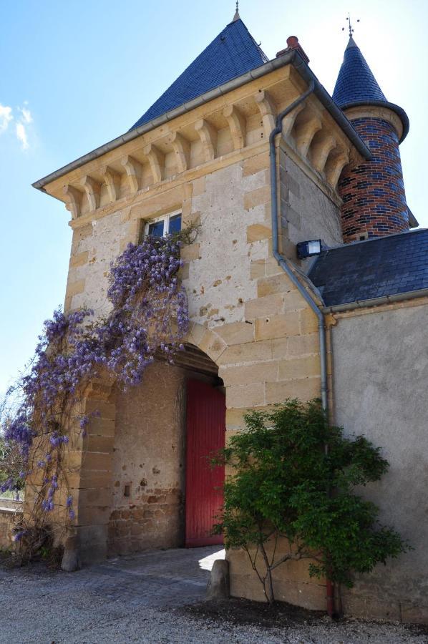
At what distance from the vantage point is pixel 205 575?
5.77 metres

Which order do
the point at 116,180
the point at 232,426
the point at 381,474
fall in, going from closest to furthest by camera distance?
the point at 381,474 → the point at 232,426 → the point at 116,180

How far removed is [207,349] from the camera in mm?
5574

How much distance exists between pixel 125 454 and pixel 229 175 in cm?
415

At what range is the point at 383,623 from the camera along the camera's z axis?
3.85 m

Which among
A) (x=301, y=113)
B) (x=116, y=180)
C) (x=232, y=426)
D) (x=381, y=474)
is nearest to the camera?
(x=381, y=474)

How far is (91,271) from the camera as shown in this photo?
24.1ft

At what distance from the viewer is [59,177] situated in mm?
7711

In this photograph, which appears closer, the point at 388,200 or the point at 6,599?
the point at 6,599

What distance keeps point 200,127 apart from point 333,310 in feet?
10.3

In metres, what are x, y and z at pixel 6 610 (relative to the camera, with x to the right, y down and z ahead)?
(-1.86, 2.59, 4.42)

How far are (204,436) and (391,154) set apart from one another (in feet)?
18.6

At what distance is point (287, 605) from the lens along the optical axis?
4.31 m

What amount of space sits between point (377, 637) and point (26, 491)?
4937mm

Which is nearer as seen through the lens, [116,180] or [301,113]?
[301,113]

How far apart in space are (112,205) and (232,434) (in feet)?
13.5

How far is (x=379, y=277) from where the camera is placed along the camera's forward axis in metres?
4.86

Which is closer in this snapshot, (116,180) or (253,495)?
(253,495)

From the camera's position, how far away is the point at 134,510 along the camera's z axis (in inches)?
282

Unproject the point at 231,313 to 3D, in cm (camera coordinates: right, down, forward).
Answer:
(20, -9, 552)

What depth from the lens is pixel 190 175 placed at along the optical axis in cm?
653

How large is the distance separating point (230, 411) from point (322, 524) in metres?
1.69

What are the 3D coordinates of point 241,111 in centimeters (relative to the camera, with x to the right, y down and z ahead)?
(34, -262, 612)
